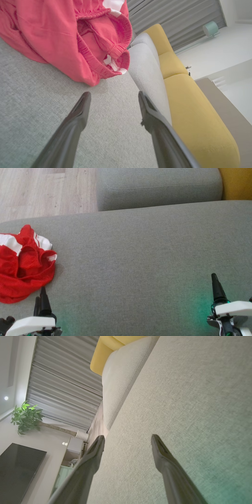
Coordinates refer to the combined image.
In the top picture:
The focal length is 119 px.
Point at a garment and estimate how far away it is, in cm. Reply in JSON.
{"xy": [60, 34], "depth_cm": 12.4}
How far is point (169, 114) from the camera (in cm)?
89.2
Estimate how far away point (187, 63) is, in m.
2.37
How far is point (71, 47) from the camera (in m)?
0.13
